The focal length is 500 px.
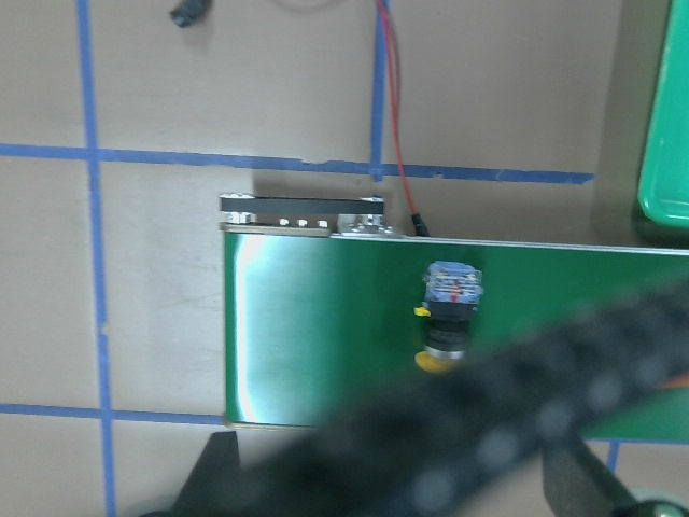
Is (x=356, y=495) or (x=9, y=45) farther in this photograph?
(x=9, y=45)

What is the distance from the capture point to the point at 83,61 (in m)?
0.404

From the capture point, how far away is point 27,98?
409 millimetres

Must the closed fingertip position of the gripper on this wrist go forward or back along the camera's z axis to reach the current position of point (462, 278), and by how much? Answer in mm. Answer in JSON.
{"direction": "forward", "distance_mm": 193}

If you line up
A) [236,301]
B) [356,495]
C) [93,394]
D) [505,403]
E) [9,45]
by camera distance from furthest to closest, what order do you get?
[93,394] → [9,45] → [236,301] → [505,403] → [356,495]

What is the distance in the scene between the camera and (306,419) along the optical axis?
387 mm

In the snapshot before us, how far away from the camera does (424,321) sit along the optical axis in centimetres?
37.1

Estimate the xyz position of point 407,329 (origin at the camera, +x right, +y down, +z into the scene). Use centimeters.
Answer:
(4.5, 5.1, 37.3)

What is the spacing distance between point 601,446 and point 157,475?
1.383ft

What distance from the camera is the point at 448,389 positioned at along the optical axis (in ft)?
0.431

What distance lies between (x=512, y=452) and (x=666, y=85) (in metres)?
0.388

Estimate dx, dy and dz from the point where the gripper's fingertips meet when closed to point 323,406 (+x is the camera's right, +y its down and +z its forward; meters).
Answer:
(-0.031, 0.055, 0.224)

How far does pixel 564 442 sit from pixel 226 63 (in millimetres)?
375

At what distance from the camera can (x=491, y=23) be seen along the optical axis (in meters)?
0.398

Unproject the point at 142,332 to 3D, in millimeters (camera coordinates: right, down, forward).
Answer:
(-184, 65, 449)

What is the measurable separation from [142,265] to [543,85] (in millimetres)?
371

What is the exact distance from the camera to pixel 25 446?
0.472 metres

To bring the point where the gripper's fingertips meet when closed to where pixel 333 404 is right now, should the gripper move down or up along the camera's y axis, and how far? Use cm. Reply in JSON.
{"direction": "down", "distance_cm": 5.3}

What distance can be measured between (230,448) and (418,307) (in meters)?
0.248

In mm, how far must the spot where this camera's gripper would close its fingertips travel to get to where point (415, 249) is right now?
214

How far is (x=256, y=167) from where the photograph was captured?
1.380ft

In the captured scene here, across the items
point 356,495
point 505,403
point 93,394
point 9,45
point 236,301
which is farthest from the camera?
point 93,394

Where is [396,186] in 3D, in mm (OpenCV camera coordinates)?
(42, -62, 424)

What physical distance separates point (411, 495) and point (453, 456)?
1.4cm

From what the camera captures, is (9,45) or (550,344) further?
(9,45)

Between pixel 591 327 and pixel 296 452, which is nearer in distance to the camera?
pixel 296 452

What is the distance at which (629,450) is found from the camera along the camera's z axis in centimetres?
47.0
